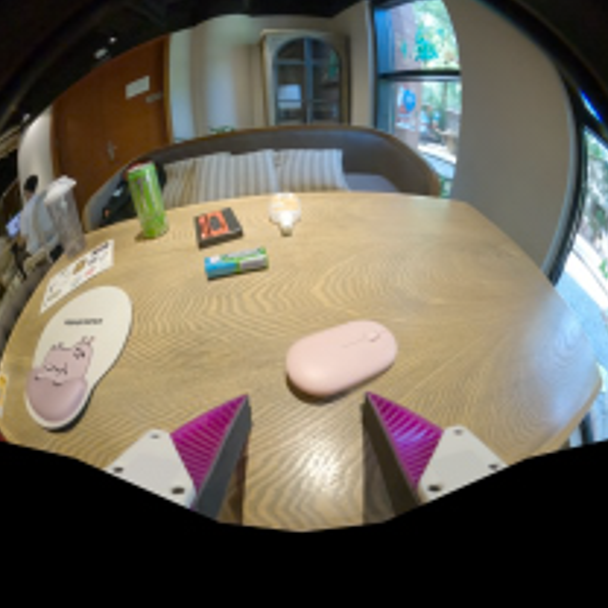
- the spot at x=217, y=399 z-depth: 20.1 cm
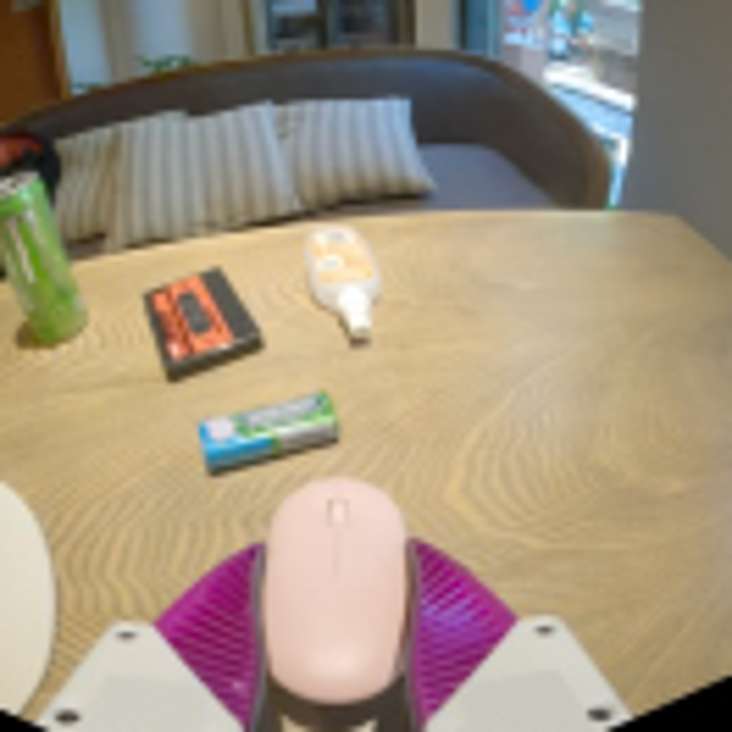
- the spot at x=684, y=324 z-depth: 38.3 cm
